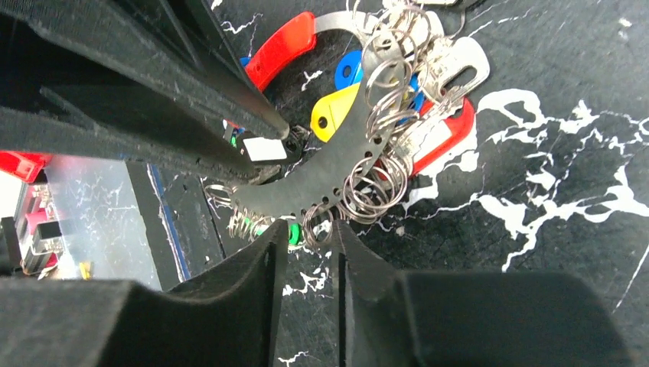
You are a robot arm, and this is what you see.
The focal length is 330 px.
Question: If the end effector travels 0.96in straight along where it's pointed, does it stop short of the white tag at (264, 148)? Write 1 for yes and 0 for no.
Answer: 1

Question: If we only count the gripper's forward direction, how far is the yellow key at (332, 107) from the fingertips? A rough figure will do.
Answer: About 2in

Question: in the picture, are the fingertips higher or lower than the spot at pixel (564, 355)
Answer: Higher

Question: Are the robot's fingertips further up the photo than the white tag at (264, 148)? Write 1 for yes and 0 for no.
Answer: 0

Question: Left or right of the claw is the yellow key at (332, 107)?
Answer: Right

